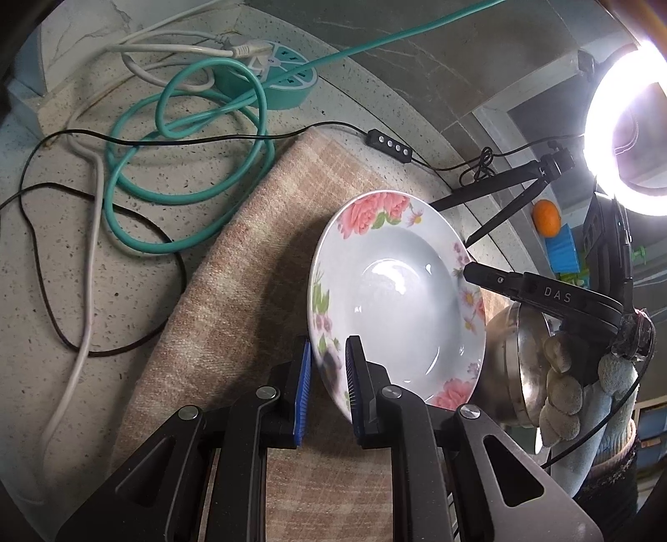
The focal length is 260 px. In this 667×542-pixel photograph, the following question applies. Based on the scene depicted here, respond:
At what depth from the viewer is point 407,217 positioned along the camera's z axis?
190 mm

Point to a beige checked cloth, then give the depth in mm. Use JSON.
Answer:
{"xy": [259, 259], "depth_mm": 145}

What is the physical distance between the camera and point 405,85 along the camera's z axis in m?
0.26

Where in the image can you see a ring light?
[625, 138]

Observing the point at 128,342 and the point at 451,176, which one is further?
the point at 451,176

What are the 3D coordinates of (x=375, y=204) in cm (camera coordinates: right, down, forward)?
(3.2, -5.0, 16.8)

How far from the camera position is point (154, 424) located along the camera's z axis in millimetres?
95

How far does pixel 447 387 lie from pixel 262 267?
0.547 ft

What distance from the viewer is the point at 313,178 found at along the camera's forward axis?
18.2cm

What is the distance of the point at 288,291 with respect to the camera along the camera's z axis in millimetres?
153

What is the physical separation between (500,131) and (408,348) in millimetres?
442

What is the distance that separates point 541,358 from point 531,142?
1.295ft

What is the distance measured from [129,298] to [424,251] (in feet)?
0.74

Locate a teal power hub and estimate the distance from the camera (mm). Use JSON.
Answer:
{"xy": [286, 97], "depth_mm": 213}

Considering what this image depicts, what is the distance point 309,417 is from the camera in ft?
0.47

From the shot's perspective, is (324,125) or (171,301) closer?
(171,301)

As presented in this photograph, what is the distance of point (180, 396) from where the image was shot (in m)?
0.11

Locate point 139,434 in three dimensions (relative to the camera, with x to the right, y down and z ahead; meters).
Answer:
(-0.100, 0.083, 0.088)

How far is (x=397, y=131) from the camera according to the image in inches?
12.54

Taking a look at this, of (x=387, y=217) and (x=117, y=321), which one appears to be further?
(x=387, y=217)
